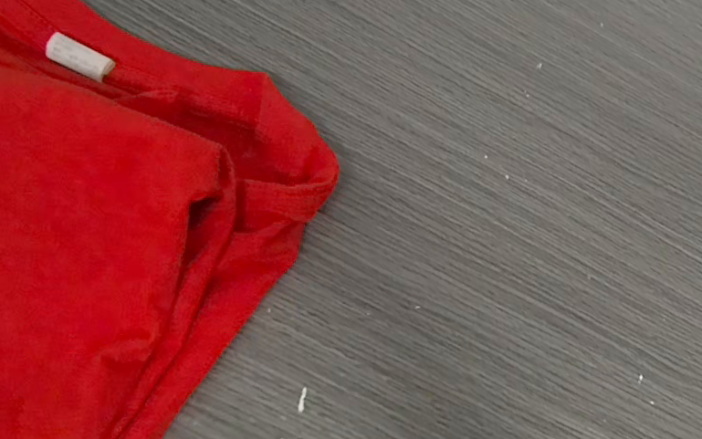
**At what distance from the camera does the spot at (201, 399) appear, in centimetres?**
27.6 centimetres.

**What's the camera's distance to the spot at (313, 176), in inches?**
It's 11.8 inches away.

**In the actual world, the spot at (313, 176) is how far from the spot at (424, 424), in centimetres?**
Around 11.8 centimetres, point to point.

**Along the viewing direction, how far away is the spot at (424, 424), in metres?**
It's roughly 0.271 metres from the lens.

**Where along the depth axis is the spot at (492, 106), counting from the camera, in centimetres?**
Close to 33.7 centimetres.

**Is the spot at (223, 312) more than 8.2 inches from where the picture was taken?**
yes

